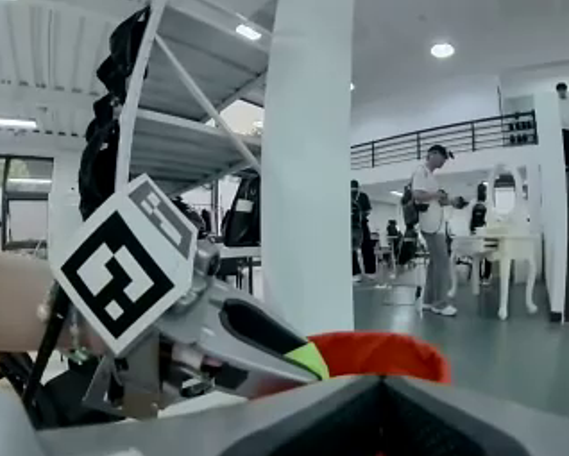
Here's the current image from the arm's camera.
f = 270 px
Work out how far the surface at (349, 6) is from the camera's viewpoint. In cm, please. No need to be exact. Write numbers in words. one hundred centimetres
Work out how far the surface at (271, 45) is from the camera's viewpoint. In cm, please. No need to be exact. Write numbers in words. one hundred three centimetres
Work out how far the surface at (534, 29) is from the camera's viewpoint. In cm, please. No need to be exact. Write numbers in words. three hundred thirty-five centimetres
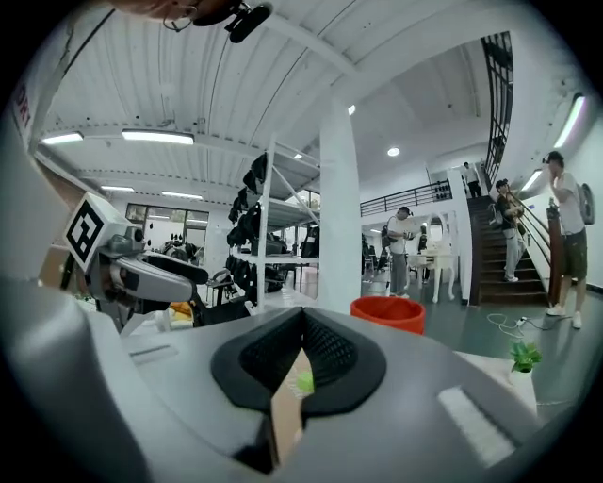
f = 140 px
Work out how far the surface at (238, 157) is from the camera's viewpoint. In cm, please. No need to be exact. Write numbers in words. two hundred fifty centimetres
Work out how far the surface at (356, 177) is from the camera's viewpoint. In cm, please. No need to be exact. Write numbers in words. one hundred eleven centimetres
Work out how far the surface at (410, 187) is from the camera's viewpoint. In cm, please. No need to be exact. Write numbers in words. five hundred ten centimetres
